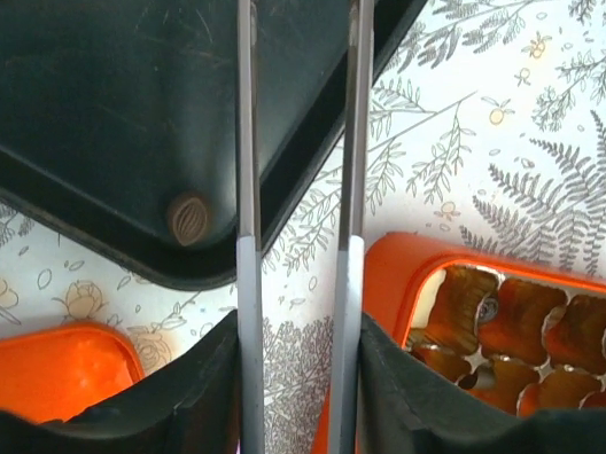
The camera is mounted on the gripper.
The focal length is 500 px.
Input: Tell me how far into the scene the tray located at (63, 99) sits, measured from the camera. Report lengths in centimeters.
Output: 21.3 cm
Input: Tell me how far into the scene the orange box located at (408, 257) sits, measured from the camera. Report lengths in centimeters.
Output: 23.1 cm
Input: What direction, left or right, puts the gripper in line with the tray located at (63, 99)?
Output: left
